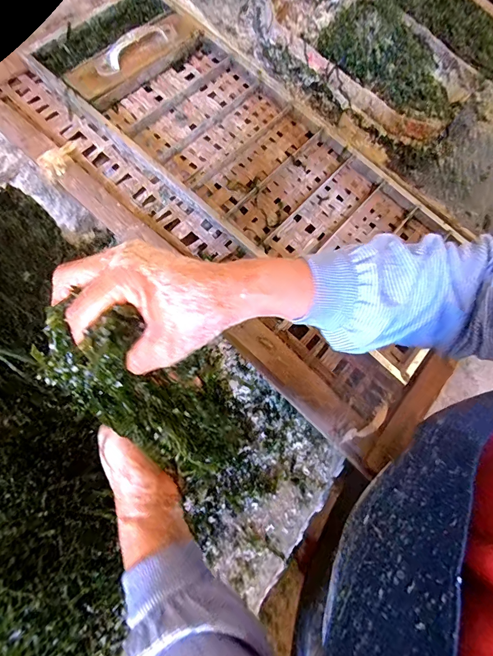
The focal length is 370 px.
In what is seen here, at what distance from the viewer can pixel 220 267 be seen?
9.34 inches

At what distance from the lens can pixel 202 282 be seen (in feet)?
0.739

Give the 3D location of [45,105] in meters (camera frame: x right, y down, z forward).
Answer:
(-0.298, -0.333, 0.539)

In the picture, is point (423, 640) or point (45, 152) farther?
point (45, 152)

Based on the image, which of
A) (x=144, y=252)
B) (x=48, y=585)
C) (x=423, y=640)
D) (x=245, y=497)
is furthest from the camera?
(x=245, y=497)

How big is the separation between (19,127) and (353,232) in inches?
19.90

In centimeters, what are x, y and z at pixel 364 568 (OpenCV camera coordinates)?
(6.9, 13.9, 22.2)

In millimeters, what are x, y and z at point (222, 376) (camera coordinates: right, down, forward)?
(-35, 70, 553)

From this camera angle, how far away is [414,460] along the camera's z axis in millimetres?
239

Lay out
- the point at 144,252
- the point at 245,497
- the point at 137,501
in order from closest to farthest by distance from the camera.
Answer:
1. the point at 144,252
2. the point at 137,501
3. the point at 245,497

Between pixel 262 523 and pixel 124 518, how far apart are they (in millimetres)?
219

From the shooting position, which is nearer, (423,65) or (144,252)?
(144,252)

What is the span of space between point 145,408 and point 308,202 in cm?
40.5

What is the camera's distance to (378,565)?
0.695 feet

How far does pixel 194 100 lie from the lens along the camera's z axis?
574 mm

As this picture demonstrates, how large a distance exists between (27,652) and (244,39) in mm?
848

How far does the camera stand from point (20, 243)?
66.9 cm

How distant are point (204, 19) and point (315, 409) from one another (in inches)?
25.42

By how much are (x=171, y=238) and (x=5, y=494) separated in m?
0.348

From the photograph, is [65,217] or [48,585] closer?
[48,585]

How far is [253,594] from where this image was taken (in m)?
0.442

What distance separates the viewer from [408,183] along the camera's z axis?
54.9 centimetres

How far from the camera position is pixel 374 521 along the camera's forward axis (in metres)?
0.240
